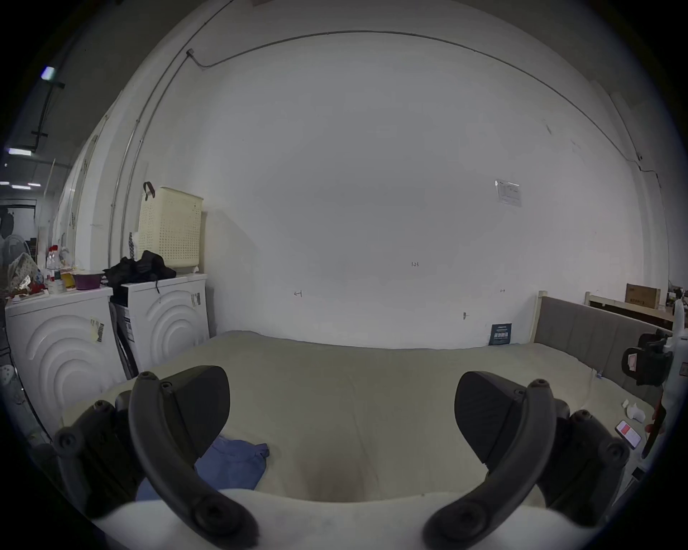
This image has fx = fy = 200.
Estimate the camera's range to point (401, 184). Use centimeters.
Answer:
I'd say 104.8 centimeters.
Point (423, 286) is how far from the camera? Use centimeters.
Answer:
Its depth is about 107.9 centimeters.
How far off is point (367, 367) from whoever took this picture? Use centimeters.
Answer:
Its depth is about 84.8 centimeters.
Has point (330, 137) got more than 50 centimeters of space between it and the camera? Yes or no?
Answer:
yes
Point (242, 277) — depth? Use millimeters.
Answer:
It's 1183 millimeters away.
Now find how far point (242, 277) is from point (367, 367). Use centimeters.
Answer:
91.2 centimeters
